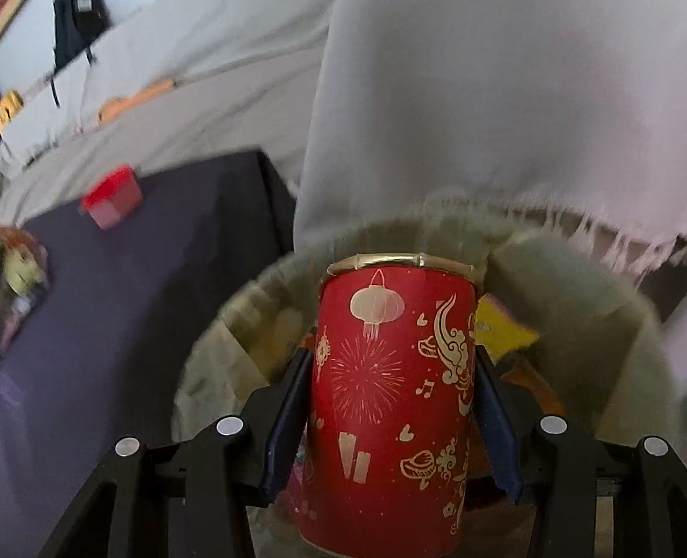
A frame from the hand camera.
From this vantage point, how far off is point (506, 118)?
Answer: 19.8 centimetres
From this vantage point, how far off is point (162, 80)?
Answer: 84.9 centimetres
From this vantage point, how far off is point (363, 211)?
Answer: 24.9 centimetres
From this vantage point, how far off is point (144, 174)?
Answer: 36.6 centimetres
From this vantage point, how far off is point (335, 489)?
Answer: 8.2 centimetres
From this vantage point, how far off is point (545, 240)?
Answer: 15.7 centimetres
